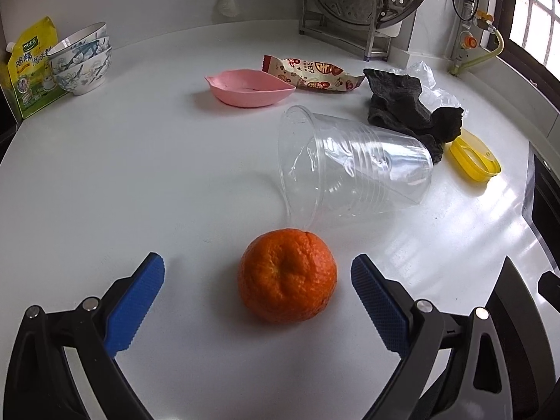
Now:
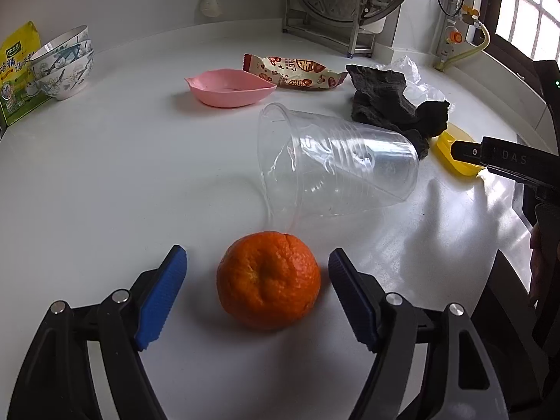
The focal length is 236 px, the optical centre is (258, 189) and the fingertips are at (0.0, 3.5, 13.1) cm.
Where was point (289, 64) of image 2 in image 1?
[308, 67]
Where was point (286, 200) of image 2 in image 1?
[304, 199]
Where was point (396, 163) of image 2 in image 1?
[411, 167]
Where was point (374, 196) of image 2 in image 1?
[390, 199]
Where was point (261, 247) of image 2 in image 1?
[283, 243]
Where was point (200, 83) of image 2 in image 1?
[220, 82]
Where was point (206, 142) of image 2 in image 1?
[226, 141]
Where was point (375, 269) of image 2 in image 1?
[387, 269]
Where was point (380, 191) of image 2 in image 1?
[396, 194]
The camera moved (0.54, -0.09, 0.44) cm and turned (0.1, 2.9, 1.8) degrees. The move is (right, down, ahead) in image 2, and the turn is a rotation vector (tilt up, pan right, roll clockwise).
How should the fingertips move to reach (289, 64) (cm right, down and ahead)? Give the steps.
In image 1: (308, 67)
Lens distortion: too large to triangulate
Estimated depth ≈ 25.8 cm
Right of the camera ≈ 3.8 cm
Down from the camera ≈ -15.2 cm
From the fingertips = (right, down, depth) − fingertips = (3.8, -15.2, 25.8) − (0.0, 3.5, 13.1) = (3.8, -18.7, 12.7) cm
If I closed now, would that point be between the fingertips? no
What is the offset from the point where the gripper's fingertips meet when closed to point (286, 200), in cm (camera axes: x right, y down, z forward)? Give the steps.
In image 1: (304, 199)
Lens distortion: small
Without the rotation = (304, 199) rotated by (-0.1, -2.9, -1.8) degrees = (292, 198)
Disparity in x = 292 − 286 = 6 px, too small to triangulate
Estimated depth ≈ 15.2 cm
Right of the camera = (x − centre x) × depth / focal length = (286 − 258) × 15.2 / 236 = 1.8 cm
Down from the camera = (y − centre y) × depth / focal length = (200 − 189) × 15.2 / 236 = 0.7 cm
From the fingertips = (right, down, depth) − fingertips = (1.8, 0.7, 15.2) − (0.0, 3.5, 13.1) = (1.8, -2.8, 2.1) cm
If I closed now, would that point be between the fingertips? no
